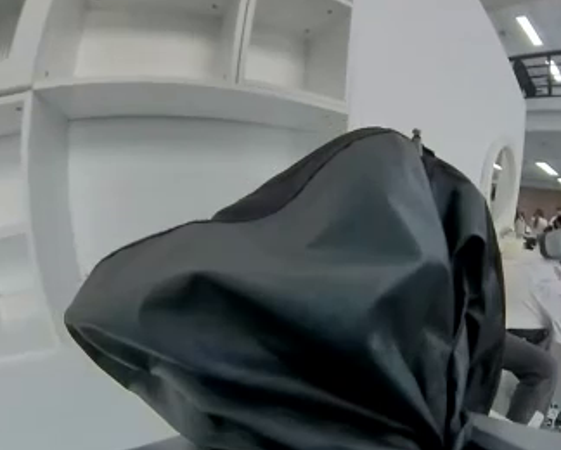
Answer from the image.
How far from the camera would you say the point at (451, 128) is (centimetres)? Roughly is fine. 122
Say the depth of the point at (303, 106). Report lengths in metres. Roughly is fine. 0.65
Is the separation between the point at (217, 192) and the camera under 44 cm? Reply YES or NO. NO.
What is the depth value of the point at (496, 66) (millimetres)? 1379
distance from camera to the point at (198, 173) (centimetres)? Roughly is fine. 79
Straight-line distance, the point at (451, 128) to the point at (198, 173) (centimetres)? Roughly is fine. 127
